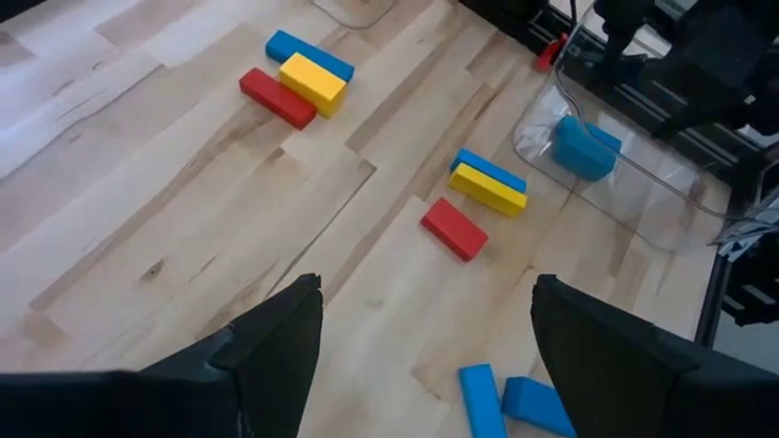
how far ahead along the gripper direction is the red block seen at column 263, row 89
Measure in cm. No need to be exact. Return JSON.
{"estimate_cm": 31}
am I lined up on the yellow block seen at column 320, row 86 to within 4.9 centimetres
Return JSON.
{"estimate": false}
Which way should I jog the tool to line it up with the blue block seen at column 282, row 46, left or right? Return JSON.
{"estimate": "left"}
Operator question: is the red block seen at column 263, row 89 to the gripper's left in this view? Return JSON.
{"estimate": true}
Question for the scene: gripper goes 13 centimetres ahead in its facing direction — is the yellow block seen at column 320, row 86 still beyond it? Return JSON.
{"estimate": true}
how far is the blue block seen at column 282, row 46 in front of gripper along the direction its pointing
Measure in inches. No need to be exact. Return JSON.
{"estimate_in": 14}
